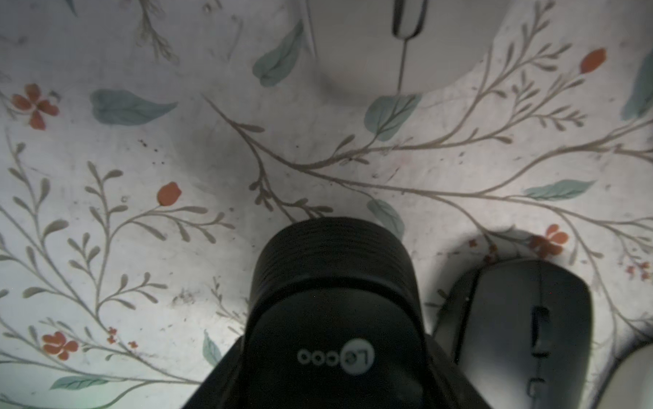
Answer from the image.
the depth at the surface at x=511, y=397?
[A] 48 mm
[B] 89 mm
[B]
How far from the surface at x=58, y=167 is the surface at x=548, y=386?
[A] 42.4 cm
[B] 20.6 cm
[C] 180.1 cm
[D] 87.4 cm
[B]
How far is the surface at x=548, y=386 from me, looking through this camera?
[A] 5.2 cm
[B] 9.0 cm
[B]
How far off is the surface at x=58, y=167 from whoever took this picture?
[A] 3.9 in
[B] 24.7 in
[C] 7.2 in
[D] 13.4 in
[A]
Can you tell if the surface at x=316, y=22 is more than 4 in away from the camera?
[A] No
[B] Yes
[A]
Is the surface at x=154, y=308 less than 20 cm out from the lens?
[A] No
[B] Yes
[B]
